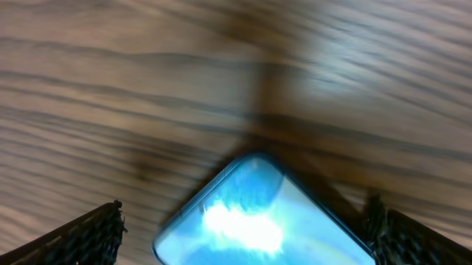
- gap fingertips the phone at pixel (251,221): 10 millimetres.
